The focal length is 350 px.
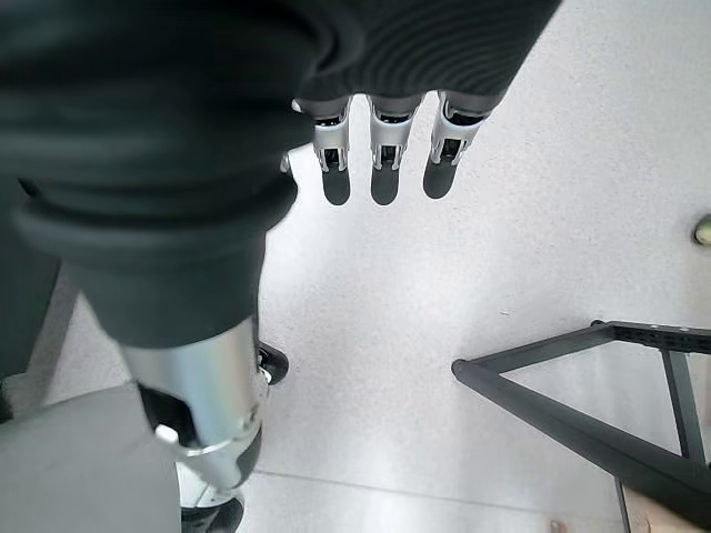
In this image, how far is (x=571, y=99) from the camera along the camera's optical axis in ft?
2.250

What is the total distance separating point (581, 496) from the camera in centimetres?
65.0

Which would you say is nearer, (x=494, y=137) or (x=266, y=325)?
(x=266, y=325)

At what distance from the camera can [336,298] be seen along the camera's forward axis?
1.980 feet

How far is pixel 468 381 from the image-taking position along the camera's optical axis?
549mm

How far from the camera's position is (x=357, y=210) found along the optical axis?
616 mm

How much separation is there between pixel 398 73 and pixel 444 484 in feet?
2.256

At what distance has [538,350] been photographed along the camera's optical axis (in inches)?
24.10

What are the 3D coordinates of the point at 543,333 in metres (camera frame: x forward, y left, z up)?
(0.657, -0.385, -0.092)

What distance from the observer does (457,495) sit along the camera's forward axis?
0.615 meters

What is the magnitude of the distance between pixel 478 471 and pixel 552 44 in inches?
32.34

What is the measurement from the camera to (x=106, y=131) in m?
0.047

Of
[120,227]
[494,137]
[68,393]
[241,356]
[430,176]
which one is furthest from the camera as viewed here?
[494,137]

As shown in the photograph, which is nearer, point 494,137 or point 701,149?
point 494,137

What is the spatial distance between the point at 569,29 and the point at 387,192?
0.806 meters

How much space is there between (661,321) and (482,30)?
88.9cm

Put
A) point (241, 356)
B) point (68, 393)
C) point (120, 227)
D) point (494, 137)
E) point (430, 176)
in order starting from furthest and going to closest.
point (494, 137) > point (68, 393) > point (430, 176) > point (241, 356) > point (120, 227)

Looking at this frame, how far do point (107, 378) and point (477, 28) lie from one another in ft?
2.085

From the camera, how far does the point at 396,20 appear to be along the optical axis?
64 mm

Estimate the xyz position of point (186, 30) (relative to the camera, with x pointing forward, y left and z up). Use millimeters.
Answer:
(45, 19, 32)

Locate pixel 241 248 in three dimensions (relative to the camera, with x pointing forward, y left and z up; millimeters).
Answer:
(69, 19, 7)

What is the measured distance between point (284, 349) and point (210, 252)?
54.0cm
